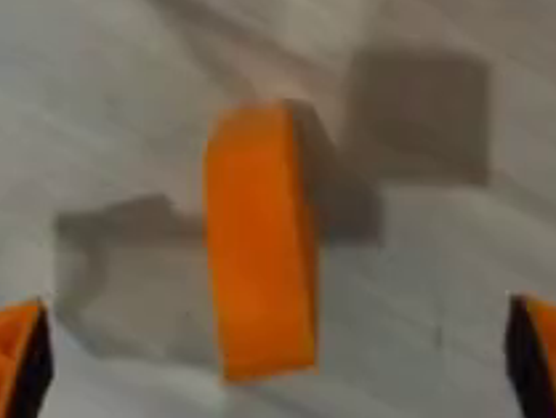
Along the camera's viewing axis, the spot at (365, 153) is 27.5 centimeters out.
Along the camera's viewing axis, the spot at (142, 62) is 27.0 centimeters out.
Along the camera's viewing axis, the spot at (43, 259) is 28.6 centimeters out.
Along the camera's viewing axis, the spot at (498, 382) is 29.3 centimeters out.
